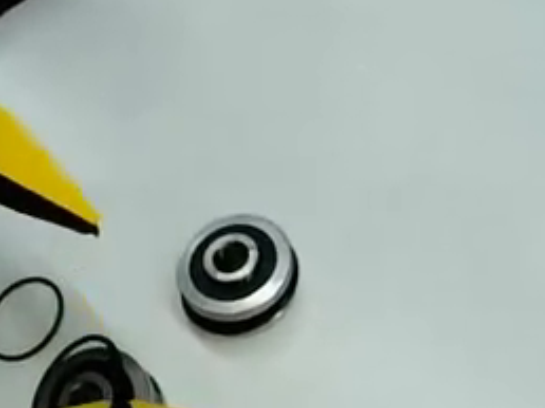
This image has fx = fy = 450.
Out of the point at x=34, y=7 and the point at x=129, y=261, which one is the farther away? Farther: the point at x=34, y=7
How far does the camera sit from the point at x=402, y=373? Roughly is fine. Approximately 5 inches.
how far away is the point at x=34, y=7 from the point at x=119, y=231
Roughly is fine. 17 inches or so.
